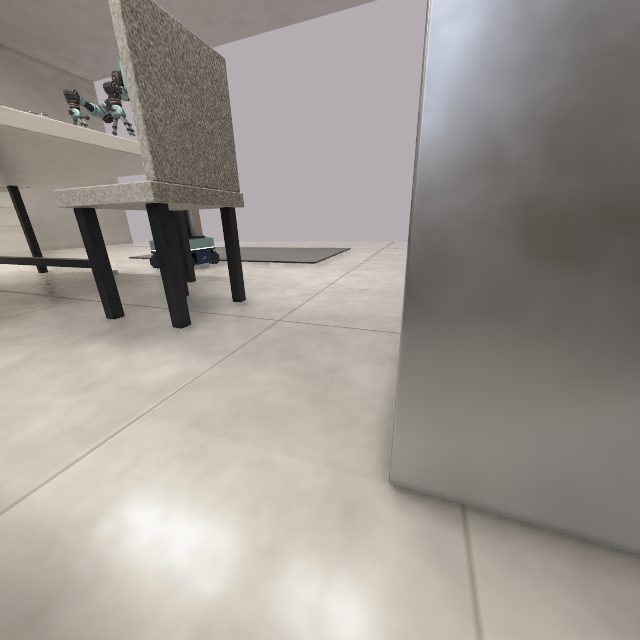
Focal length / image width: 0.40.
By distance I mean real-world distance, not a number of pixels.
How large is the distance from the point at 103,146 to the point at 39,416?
1213 millimetres

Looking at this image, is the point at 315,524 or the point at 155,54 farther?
the point at 155,54

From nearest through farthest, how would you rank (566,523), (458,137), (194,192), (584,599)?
(458,137) < (584,599) < (566,523) < (194,192)

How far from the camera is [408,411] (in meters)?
0.355

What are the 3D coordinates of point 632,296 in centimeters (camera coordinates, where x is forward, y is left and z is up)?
(24.2, -27.5, 2.1)

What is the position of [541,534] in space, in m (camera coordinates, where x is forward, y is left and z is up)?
(0.339, -0.273, -0.265)

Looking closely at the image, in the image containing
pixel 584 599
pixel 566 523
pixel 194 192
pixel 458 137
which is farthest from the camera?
pixel 194 192

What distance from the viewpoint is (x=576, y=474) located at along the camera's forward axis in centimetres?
30.8

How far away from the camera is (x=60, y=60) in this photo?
4581 millimetres

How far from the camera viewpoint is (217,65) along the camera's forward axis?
1038 millimetres

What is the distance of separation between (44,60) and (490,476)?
782.8cm

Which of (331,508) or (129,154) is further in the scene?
(129,154)

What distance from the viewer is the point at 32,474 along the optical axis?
0.440 m

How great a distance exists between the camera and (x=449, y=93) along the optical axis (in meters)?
0.239

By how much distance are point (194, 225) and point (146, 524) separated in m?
2.574

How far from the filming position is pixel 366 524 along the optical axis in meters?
0.355

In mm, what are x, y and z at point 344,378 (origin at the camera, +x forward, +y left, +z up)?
(685, -61, -146)

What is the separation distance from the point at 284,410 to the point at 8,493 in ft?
1.408

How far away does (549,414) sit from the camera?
29.7 centimetres

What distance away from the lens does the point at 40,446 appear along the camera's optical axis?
0.496 meters

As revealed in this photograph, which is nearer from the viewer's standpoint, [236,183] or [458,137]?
[458,137]

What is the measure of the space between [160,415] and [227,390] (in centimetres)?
14.1

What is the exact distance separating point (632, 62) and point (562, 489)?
40.6 centimetres
